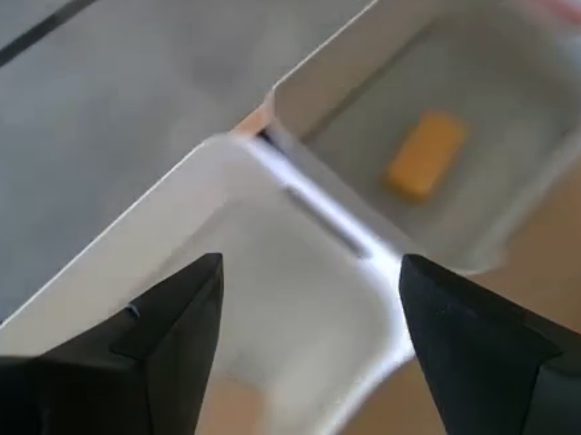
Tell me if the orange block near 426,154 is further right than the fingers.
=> Yes
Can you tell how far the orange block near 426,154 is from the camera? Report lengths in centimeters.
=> Around 28.0 cm
